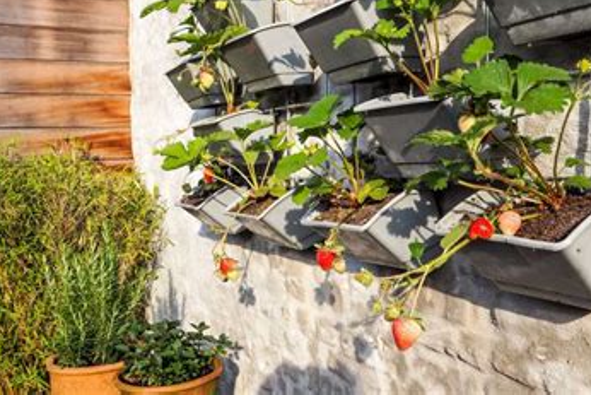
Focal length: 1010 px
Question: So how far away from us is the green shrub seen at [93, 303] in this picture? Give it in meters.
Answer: 2.24 meters, roughly.

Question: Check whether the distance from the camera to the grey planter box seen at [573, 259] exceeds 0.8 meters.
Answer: yep

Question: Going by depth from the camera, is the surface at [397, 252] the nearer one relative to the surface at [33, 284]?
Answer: yep

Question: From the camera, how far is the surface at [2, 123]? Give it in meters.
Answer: The camera is 2.63 meters from the surface at [2, 123].

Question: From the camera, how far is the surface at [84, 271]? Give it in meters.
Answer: 2.28 meters, roughly.

